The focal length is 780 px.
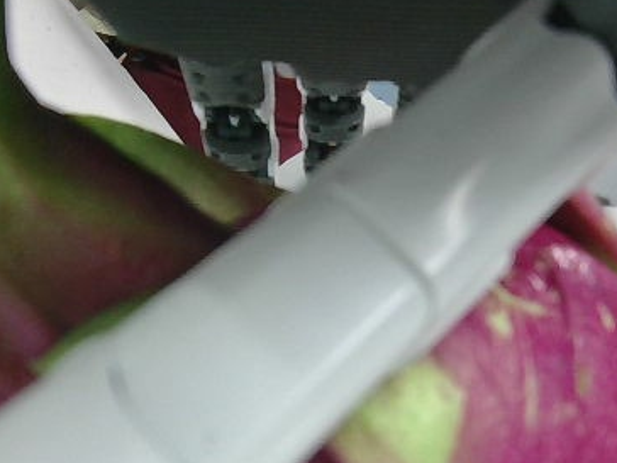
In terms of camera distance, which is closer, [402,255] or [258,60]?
[402,255]

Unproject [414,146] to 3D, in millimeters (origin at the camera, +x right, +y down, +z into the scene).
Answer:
(10, -8, 73)

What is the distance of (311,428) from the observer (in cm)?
6.7

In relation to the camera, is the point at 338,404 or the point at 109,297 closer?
the point at 338,404

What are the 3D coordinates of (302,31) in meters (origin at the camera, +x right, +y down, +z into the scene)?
(-0.001, -0.025, 0.098)

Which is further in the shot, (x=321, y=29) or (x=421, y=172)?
(x=321, y=29)

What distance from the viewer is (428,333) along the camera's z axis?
72 mm

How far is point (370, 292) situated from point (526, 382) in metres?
0.032

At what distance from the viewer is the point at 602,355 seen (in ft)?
0.309

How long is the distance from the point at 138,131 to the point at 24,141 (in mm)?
14

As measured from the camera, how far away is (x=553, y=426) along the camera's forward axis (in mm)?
90

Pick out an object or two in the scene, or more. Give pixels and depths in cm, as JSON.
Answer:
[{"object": "fruit", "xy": [607, 448], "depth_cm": 9.3}]

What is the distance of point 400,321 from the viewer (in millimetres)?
69

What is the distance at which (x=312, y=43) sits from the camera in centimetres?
10.0

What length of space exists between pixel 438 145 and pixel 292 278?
0.019 m

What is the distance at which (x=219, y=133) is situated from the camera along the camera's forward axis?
0.576ft

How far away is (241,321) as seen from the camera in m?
0.067
